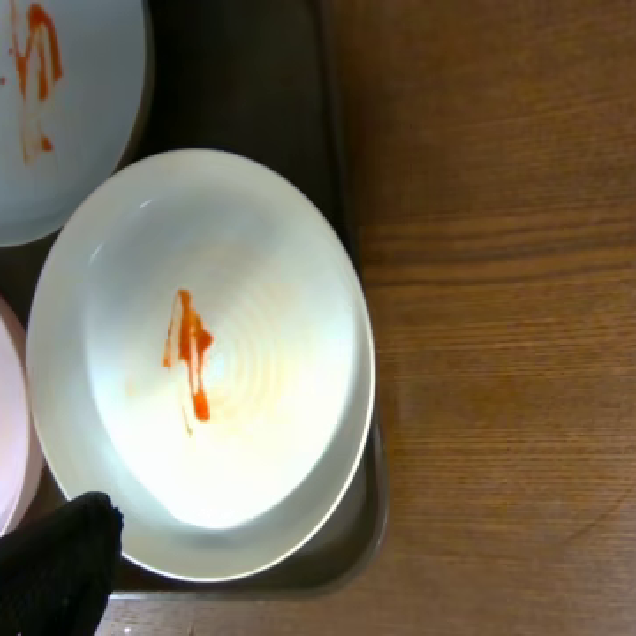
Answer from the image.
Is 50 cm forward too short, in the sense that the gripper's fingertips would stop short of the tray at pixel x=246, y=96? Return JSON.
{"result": false}
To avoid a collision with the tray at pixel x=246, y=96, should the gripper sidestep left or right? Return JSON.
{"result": "right"}
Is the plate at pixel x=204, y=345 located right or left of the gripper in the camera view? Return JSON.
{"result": "left"}
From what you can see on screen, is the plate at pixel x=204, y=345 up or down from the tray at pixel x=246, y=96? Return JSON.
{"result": "down"}
